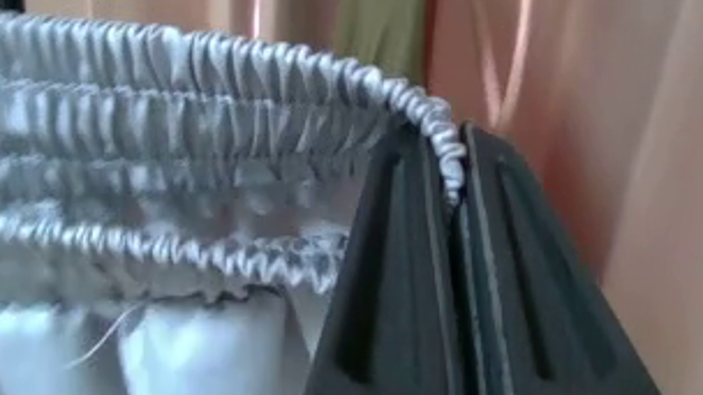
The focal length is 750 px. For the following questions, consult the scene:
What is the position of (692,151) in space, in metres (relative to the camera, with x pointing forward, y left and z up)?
(0.538, -0.252, 0.034)

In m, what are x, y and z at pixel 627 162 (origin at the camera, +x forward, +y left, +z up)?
(0.564, -0.213, 0.027)

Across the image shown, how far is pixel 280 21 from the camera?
2.054ft

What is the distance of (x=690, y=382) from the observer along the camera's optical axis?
631 mm

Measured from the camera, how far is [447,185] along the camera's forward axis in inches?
4.28

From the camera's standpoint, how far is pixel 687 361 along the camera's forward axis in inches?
24.54

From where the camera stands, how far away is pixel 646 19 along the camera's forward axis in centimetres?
50.9

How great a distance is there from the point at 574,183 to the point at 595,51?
113 millimetres

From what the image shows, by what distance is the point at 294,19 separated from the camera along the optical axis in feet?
2.051

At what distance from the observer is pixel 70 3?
739mm

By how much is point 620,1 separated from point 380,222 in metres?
0.468

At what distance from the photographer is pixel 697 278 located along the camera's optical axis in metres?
0.583

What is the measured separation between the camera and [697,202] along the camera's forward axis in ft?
1.816

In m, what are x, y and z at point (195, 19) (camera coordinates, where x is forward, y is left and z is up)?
(0.672, 0.138, 0.159)
